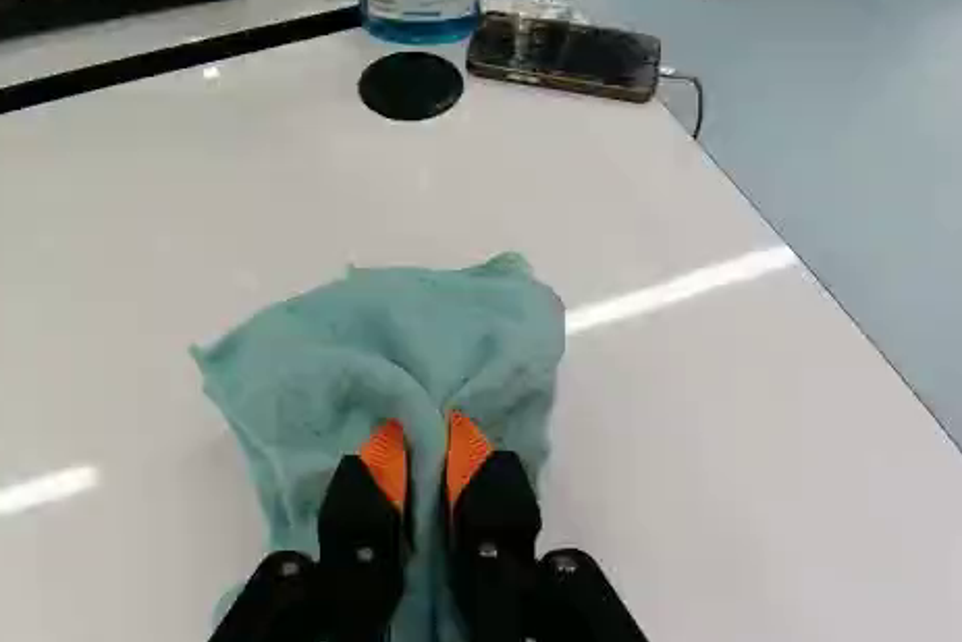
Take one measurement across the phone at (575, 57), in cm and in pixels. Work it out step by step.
Real size ≈ 16.0 cm
Endpoints: (472, 40), (656, 71)
Size in pixels = √((656 − 472)² + (71 − 40)²) = 187 px
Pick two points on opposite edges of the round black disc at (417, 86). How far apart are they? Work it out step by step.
Real size ≈ 8.7 cm
Endpoints: (360, 86), (462, 86)
Size in pixels = 462 − 360 = 102 px
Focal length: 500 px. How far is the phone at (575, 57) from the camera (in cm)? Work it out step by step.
Distance = focal length × real size / size in pixels = 500 × 16.0 / 187 = 42.8 cm
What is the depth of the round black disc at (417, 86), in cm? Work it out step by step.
Distance = focal length × real size / size in pixels = 500 × 8.7 / 102 = 42.6 cm
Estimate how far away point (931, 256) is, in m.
1.31
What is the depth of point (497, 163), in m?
0.39
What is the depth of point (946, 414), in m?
1.11
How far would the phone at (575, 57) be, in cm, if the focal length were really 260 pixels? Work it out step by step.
Distance = focal length × real size / size in pixels = 260 × 16.0 / 187 = 22.2 cm
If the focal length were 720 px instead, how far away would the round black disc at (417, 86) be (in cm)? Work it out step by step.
Distance = focal length × real size / size in pixels = 720 × 8.7 / 102 = 61.4 cm
